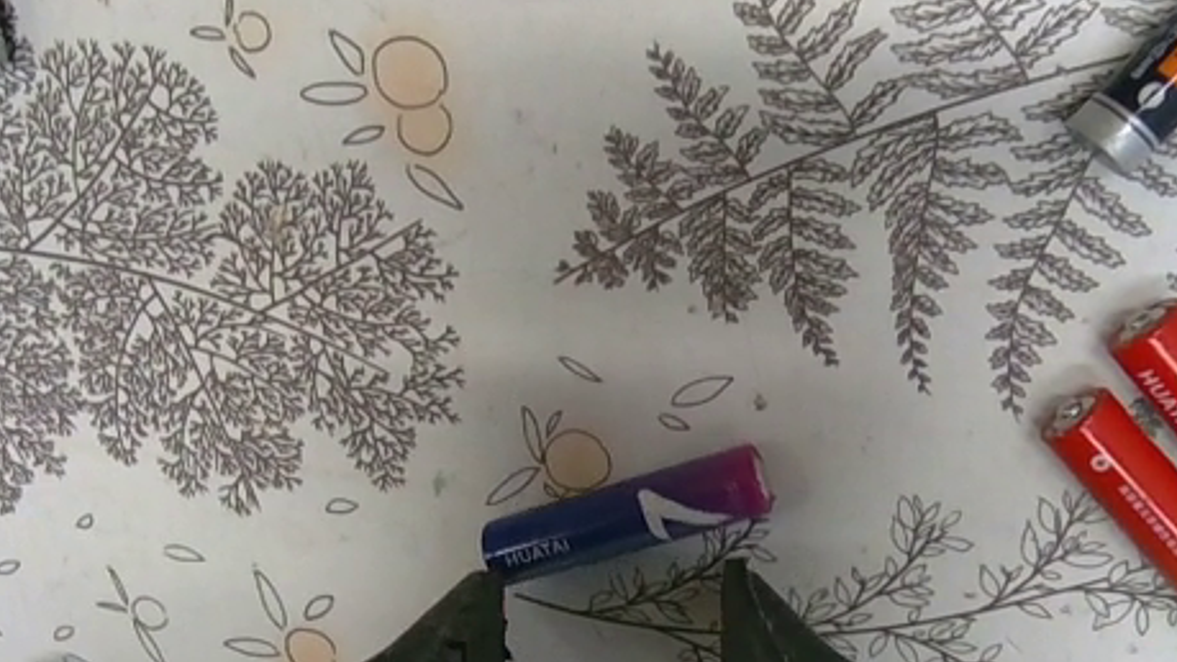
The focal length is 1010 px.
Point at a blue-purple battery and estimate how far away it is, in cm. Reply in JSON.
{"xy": [626, 514], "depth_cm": 14.4}
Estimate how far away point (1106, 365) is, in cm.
13.1
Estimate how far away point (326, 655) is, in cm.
17.3
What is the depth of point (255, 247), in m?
0.15
